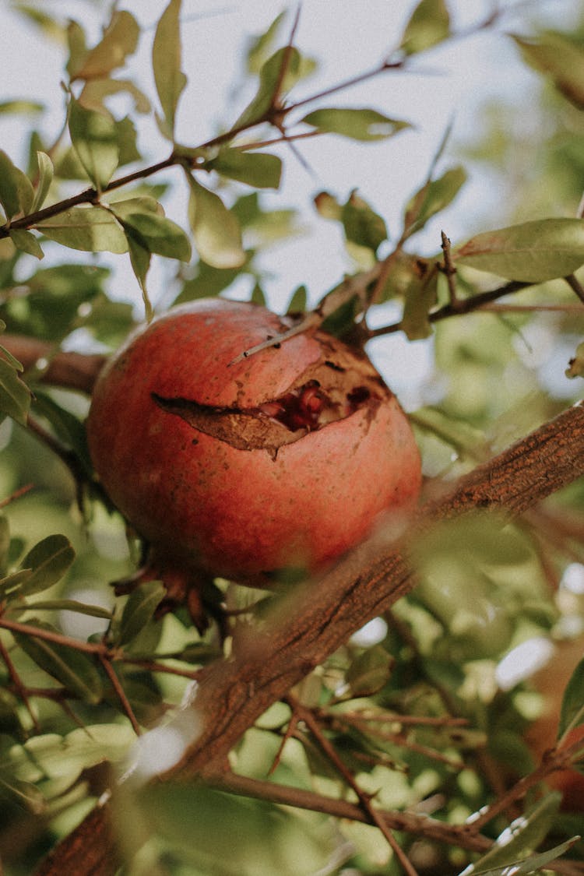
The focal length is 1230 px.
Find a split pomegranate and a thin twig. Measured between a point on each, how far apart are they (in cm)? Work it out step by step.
Split pomegranate: at (248, 443), depth: about 32.6 cm
Thin twig: at (120, 693), depth: about 32.6 cm
Gap across the image: about 7.5 cm
Depth gap = 32.6 - 32.6 = 0.0 cm
Distance = sqrt(gap across the image^2 + depth gap^2) = sqrt(7.5^2 + 0.0^2) = 7.5 cm
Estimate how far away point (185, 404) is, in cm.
33.1
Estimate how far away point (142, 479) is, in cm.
33.2
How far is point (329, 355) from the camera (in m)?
0.35
